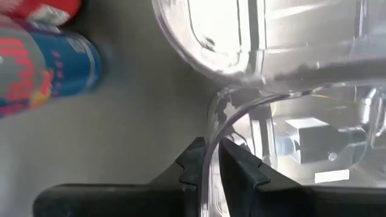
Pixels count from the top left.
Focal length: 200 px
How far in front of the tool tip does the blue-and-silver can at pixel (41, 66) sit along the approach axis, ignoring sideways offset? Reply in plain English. Looks like 8 millimetres.
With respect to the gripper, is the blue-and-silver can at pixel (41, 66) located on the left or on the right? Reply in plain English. The answer is left.
